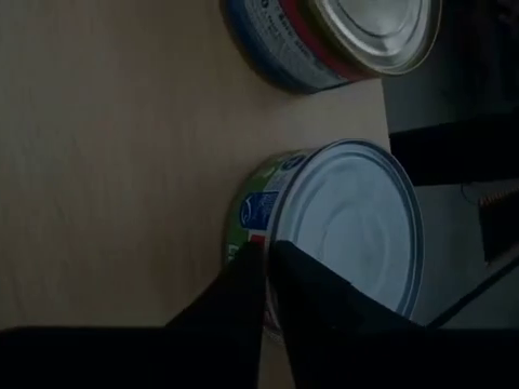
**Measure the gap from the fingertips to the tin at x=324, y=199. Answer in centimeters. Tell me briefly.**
Right now, the tin at x=324, y=199 is 2.5 cm from the gripper tips.

